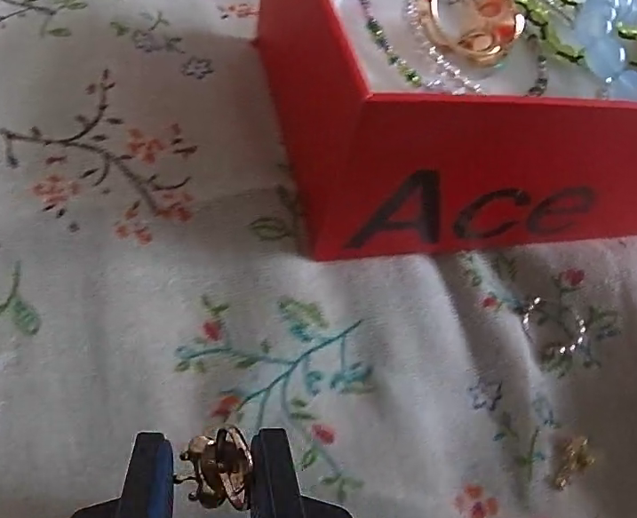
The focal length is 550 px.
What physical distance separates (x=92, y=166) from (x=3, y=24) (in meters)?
0.074

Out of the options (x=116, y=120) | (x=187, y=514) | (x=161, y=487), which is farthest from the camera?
(x=116, y=120)

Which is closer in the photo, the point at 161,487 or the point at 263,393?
the point at 161,487

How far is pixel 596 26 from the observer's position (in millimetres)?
172

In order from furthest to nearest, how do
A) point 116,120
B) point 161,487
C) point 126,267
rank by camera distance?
point 116,120 > point 126,267 > point 161,487

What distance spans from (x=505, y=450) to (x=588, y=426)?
2.9cm

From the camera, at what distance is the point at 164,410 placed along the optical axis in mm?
137

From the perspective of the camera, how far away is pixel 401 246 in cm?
17.1

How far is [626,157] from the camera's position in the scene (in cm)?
15.7

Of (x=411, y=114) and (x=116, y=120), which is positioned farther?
(x=116, y=120)

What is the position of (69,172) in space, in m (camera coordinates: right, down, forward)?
(-0.064, -0.023, 0.159)

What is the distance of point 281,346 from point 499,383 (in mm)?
58

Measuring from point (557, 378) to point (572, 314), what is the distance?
0.020 metres

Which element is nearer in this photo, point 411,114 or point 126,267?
point 411,114

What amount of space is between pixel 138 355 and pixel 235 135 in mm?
74

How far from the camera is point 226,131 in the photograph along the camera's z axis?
0.605 feet

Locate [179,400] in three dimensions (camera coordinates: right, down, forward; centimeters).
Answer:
(-3.0, 3.1, 13.9)

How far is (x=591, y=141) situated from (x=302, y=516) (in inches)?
4.40

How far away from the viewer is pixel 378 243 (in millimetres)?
169

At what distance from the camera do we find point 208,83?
0.634 feet

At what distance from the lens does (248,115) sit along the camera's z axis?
0.191 m

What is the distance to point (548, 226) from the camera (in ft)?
0.589

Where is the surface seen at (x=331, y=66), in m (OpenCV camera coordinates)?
(0.004, -0.042, 0.140)
